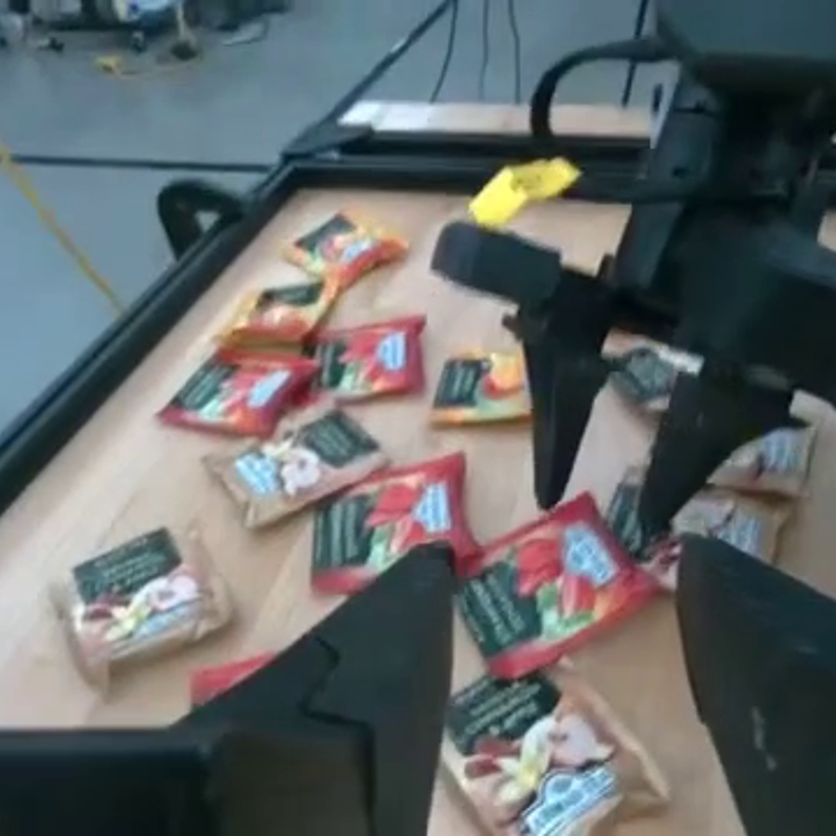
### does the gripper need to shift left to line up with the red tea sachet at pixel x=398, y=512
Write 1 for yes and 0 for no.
1

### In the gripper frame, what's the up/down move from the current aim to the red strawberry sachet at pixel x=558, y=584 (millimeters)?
Should be 112 millimeters down.

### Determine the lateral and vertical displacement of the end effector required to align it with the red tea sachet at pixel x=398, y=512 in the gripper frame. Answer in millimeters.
Move the gripper 53 millimeters left and 102 millimeters down.

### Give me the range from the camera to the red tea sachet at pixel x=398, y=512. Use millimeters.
Approximately 351 millimeters.

